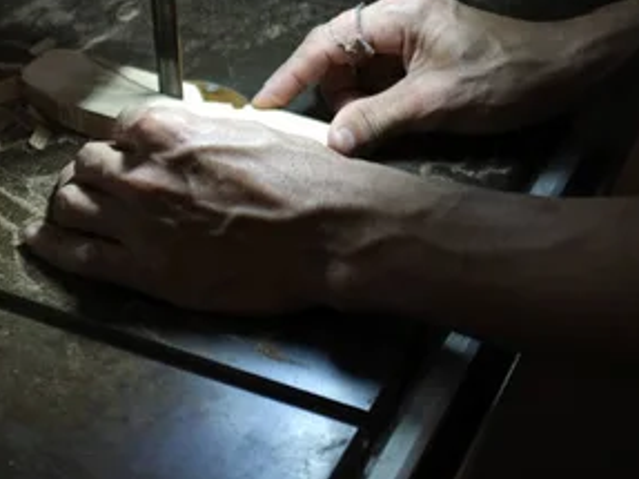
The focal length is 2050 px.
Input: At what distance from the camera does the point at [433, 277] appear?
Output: 32.8 inches
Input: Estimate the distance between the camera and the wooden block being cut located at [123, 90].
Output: 37.8 inches
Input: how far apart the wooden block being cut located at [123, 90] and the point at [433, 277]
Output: 8.1 inches
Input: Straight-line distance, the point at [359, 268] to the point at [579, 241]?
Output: 3.6 inches
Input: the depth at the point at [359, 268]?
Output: 33.0 inches
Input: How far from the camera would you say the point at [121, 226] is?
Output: 34.0 inches
